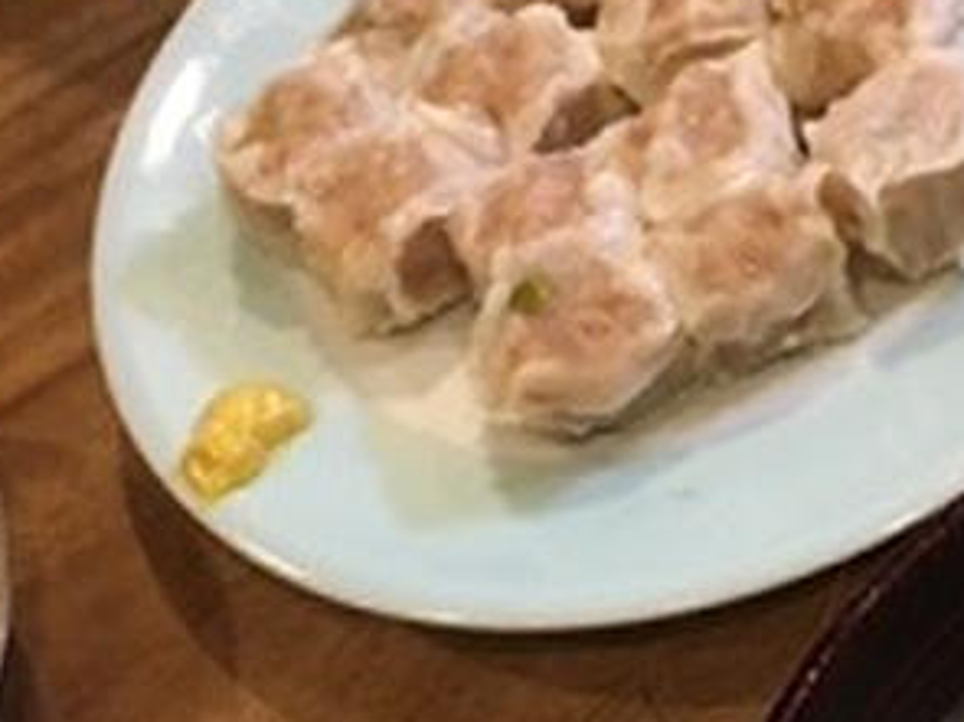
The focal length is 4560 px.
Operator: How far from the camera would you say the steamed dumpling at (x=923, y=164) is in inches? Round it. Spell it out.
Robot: thirty-two inches
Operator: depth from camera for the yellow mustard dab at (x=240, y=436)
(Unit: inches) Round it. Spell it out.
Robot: thirty-three inches
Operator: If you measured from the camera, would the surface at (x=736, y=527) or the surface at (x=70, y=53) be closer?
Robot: the surface at (x=736, y=527)
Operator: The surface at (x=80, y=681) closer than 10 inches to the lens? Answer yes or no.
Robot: no
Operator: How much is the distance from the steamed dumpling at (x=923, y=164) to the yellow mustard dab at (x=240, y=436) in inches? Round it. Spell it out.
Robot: five inches
